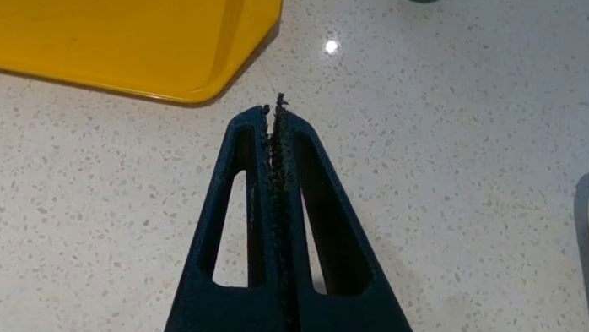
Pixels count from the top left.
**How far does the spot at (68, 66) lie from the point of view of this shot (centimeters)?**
31.3

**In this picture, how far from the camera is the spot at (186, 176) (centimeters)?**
29.9

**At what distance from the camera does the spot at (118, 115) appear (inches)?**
12.1

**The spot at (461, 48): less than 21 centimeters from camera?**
Nope

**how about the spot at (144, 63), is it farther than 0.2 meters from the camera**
Yep

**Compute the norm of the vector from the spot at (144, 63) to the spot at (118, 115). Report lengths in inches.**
1.5

